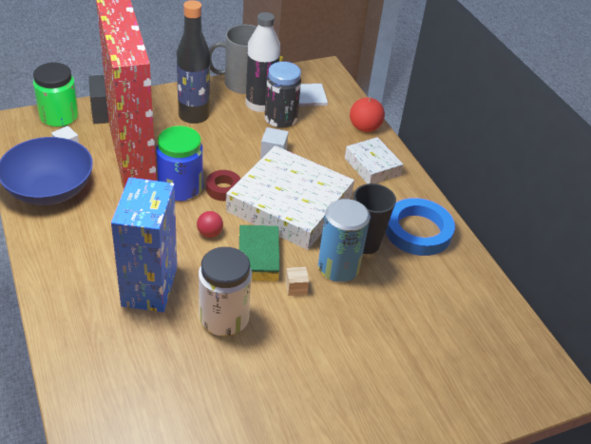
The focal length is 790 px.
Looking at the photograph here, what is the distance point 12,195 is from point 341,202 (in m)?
0.527

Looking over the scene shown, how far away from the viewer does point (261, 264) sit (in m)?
1.203

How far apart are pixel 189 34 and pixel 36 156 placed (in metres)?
0.337

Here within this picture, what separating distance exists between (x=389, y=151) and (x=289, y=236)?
0.277 metres

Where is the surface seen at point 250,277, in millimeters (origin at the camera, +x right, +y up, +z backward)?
(-62, -76, -1086)

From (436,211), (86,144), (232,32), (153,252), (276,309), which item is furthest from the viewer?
(232,32)

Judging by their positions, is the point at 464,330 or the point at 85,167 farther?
the point at 85,167

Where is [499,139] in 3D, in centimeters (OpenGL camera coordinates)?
(40.2, 16.3, -156.3)

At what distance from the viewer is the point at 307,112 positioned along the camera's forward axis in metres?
1.537

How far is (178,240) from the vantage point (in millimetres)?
1265

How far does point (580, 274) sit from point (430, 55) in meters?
0.591

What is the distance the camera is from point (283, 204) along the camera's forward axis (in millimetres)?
1282

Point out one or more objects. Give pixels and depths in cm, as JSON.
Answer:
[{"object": "cup", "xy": [377, 220], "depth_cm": 121.1}, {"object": "box", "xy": [373, 161], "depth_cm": 140.1}, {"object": "ball", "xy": [209, 223], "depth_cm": 124.4}]

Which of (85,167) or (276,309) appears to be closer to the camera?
(276,309)

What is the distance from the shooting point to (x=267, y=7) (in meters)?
2.811

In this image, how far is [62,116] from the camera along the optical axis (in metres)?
1.427

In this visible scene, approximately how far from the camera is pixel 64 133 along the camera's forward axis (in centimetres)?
138.3

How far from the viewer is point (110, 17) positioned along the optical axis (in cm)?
123.5
